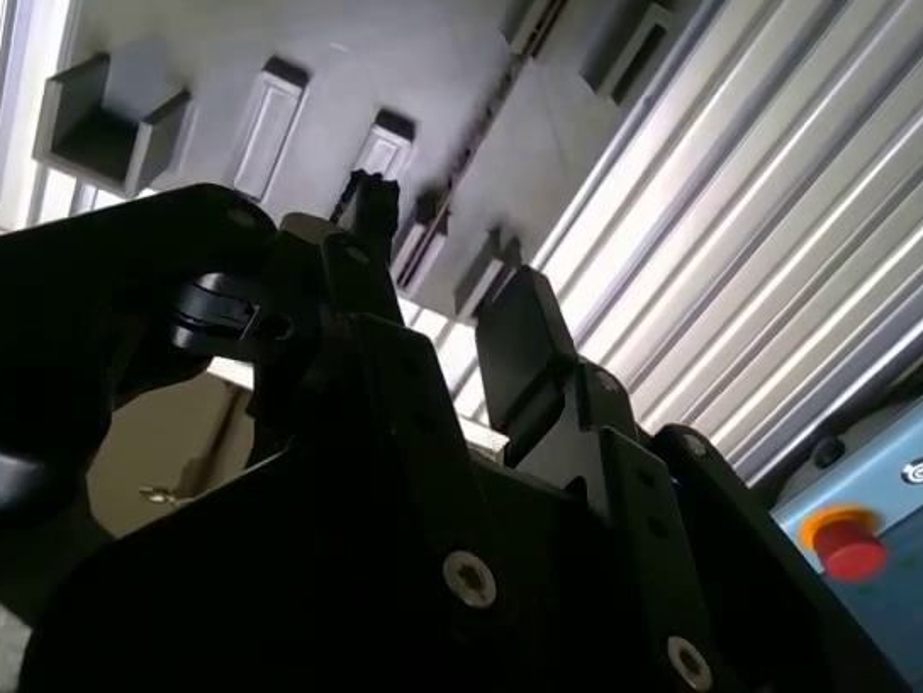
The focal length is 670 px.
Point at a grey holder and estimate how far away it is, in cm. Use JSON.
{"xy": [90, 141], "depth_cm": 26.0}
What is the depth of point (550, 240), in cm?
30.2
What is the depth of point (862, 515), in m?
0.33
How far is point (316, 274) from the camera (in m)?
0.11
